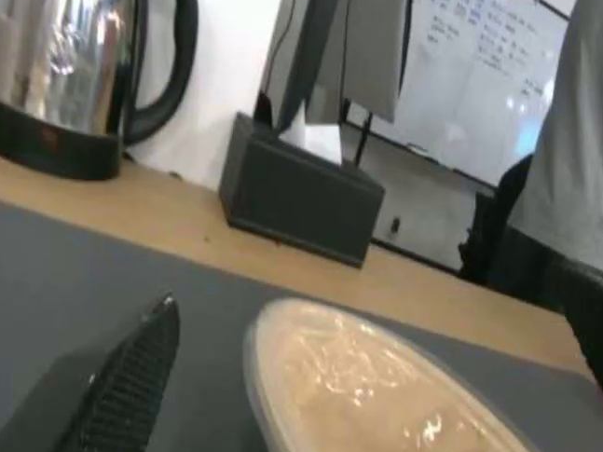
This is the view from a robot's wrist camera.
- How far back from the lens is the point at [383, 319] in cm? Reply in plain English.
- I'd estimate 53.6cm.
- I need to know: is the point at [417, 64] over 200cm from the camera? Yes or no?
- Yes.
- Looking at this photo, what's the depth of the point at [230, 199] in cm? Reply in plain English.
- I'd estimate 59.4cm.
